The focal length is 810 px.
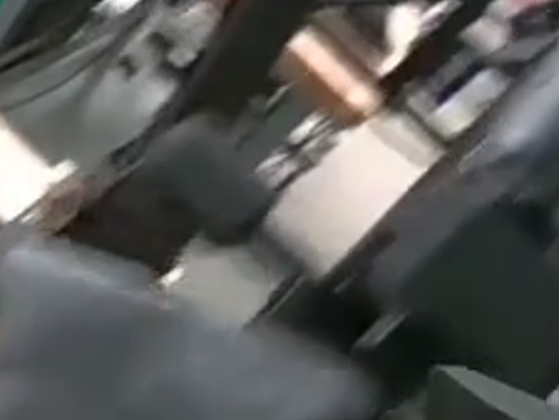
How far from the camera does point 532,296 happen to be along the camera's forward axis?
203mm

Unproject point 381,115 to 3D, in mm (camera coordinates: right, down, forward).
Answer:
(187, -181, 1651)

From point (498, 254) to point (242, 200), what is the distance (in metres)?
0.075

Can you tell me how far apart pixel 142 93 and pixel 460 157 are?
2.301 metres

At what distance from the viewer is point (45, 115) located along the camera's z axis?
2067 mm

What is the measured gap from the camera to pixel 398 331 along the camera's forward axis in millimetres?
223

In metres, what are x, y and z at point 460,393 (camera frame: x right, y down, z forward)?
(0.023, 0.024, 0.110)

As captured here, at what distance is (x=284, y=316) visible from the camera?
9.62 inches

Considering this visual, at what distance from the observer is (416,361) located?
224 millimetres

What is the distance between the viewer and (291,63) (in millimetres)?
1547

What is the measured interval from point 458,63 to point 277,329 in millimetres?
1914

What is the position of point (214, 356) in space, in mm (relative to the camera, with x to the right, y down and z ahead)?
(-18, 40, 219)

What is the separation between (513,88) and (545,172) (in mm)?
38

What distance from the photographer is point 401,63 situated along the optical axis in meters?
1.823

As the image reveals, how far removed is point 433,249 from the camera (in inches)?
8.29

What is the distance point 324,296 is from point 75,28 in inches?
90.99

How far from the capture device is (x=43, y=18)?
1.955 meters
